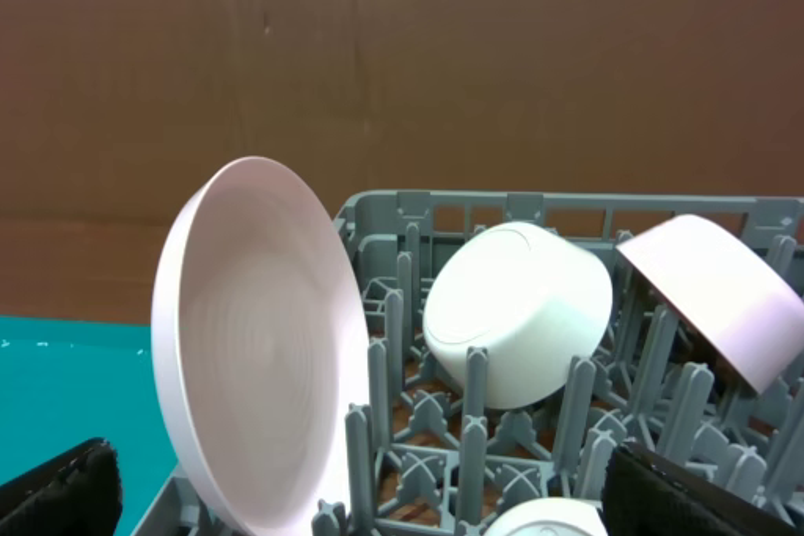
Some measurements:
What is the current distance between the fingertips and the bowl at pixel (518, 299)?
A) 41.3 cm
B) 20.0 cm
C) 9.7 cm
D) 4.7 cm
B
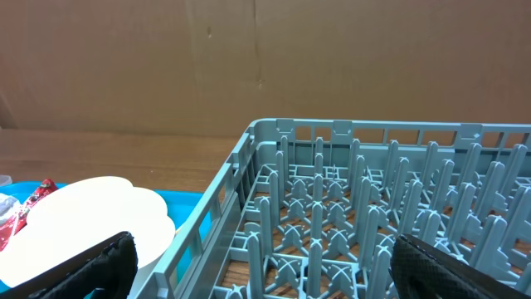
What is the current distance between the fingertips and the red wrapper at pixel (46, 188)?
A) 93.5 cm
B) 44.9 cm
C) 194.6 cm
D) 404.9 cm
B
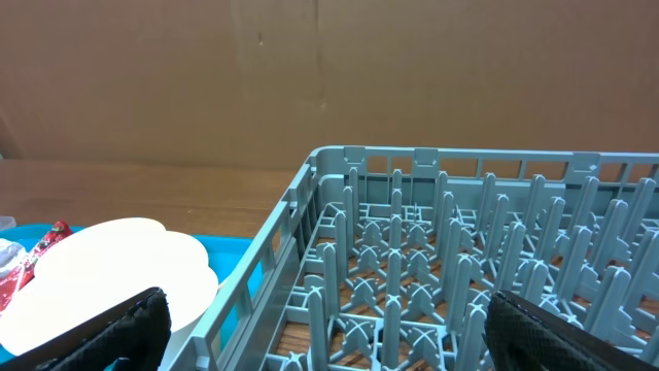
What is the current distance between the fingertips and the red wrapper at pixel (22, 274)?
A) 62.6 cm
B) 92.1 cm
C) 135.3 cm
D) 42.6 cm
D
